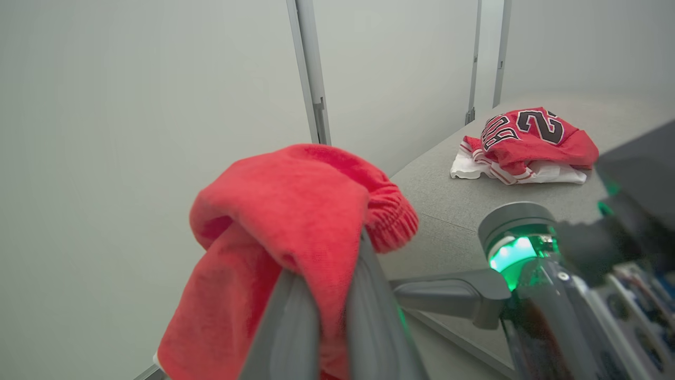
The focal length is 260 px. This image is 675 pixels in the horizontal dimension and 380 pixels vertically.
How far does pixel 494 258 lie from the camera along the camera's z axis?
0.139m

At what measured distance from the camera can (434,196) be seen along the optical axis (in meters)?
0.475

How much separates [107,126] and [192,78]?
0.162 meters

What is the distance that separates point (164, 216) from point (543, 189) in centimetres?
68.1

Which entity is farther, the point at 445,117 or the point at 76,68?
the point at 445,117

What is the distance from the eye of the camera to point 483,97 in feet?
4.368

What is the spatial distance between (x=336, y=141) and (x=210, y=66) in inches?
15.71

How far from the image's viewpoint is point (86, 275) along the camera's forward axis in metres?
0.423

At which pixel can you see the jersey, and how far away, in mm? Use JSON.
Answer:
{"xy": [527, 142], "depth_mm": 389}

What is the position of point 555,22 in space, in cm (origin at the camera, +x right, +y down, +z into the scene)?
(85.5, -62.3, 96.2)

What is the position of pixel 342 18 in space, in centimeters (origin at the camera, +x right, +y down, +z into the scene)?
(1.3, -43.5, 67.9)

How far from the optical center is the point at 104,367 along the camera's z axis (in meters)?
0.471

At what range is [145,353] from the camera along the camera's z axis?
0.523 m

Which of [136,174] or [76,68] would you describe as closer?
[76,68]

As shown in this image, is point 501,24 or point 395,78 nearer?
point 395,78

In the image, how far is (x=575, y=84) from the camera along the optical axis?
3.285 feet

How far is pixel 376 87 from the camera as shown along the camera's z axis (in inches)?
33.27

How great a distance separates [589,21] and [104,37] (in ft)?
4.672
